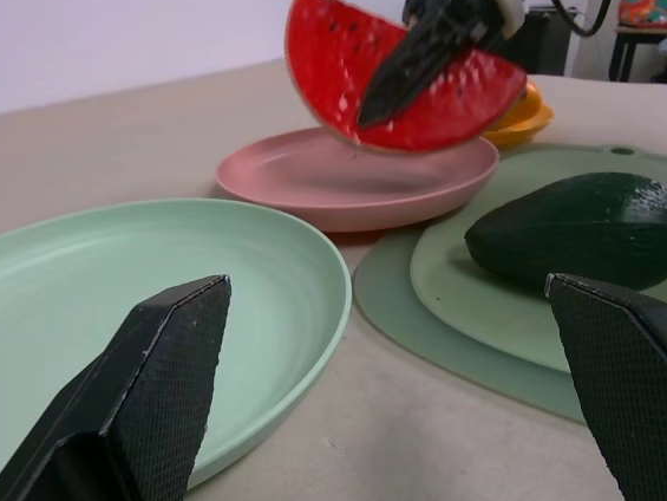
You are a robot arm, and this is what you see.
- Need depth of the surface at (34, 313) from the camera. Tell me briefly.
- Depth: 21.6 cm.
- Find how much deeper the surface at (440, 76) is than the surface at (309, 424) in this image. Answer in a sentence.
- The surface at (440, 76) is 11.6 cm farther back.
- I need the actual distance from the surface at (292, 51) to the surface at (34, 313), not the on-screen one. Tell me briefly.
- Close to 20.2 cm.
- What's farther from the viewpoint: the surface at (342, 320) or the surface at (292, 51)? Answer in a sentence.
- The surface at (292, 51) is the more distant one.
